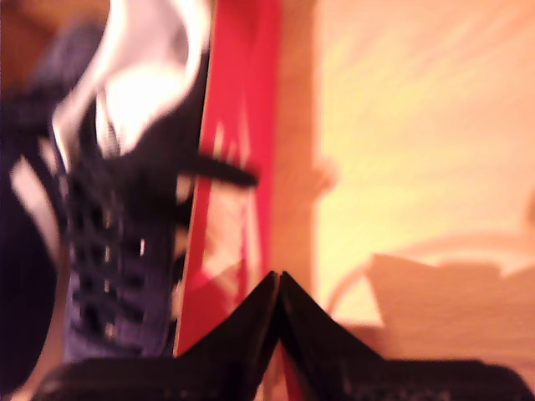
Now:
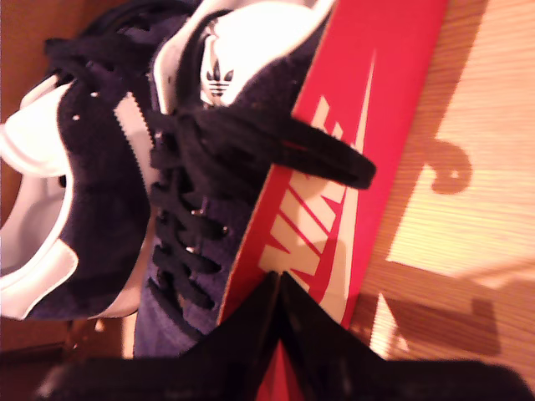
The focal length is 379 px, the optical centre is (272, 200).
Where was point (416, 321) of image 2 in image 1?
hidden
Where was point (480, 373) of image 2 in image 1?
on the gripper
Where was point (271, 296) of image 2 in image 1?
on the gripper
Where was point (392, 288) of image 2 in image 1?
hidden
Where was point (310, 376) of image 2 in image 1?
on the gripper
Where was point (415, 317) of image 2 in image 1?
hidden
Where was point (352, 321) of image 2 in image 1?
hidden
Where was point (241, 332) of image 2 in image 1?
on the gripper
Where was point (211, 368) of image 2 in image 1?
on the gripper
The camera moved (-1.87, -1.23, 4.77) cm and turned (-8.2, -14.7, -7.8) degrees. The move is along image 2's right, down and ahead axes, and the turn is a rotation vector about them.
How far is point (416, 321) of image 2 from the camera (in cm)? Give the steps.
Same point in image 1: hidden, so can't triangulate
Depth by eye ≈ 16.8 cm
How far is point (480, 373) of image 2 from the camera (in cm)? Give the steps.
Same point in image 1: it moves with the camera, so can't triangulate
Depth by eye ≈ 5.5 cm
